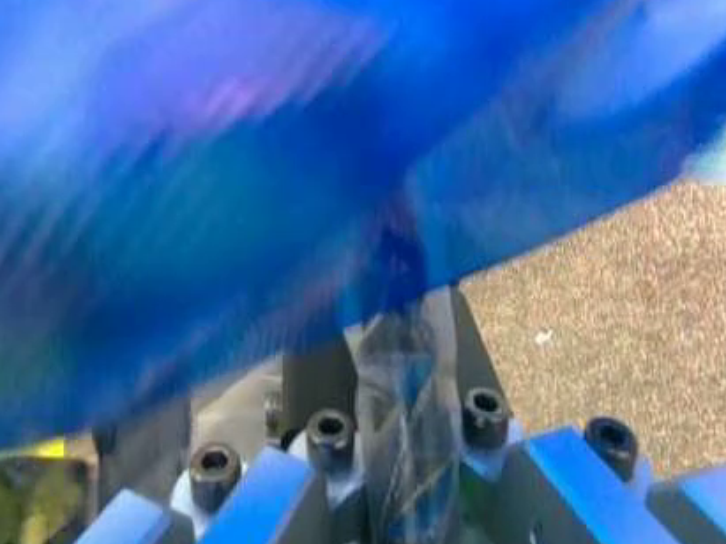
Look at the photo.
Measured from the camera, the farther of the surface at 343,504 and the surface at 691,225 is the surface at 691,225.
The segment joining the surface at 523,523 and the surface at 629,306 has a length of 336 millimetres.
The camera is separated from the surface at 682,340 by 369 millimetres.
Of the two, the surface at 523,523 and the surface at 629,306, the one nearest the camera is the surface at 523,523.
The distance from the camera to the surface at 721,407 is 352 millimetres.
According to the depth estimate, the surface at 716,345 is 362 millimetres from the camera.
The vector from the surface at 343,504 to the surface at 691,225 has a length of 364 millimetres.
